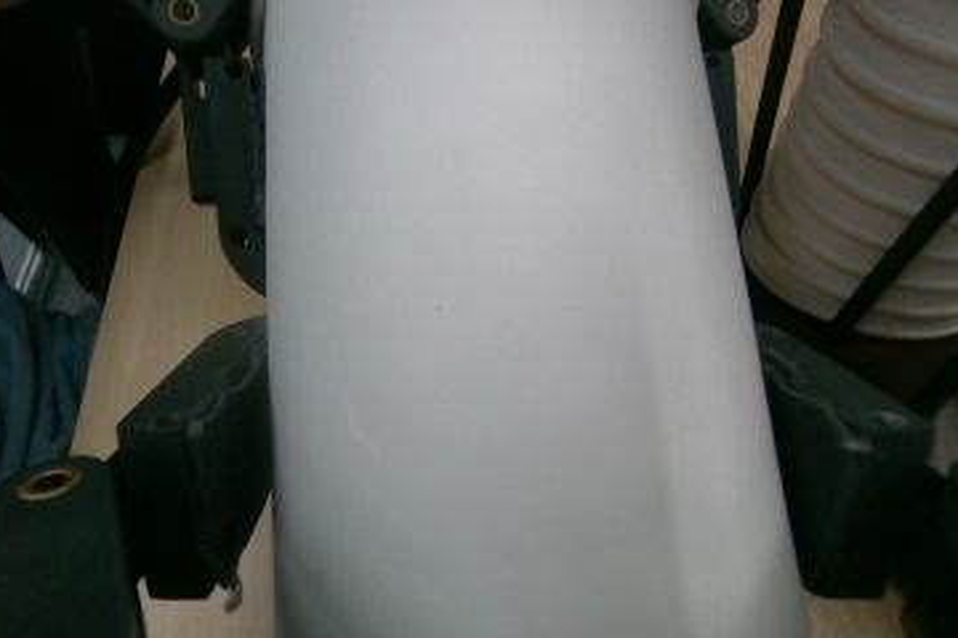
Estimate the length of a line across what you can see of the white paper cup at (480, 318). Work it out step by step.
Physical span ~ 6.1 cm
Endpoints: (270, 321), (749, 316)
Span in the image = sqrt((749 - 270)**2 + (321 - 316)**2) = 479 px
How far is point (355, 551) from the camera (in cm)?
6.2
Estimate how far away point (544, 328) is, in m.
0.063
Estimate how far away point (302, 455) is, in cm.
6.9
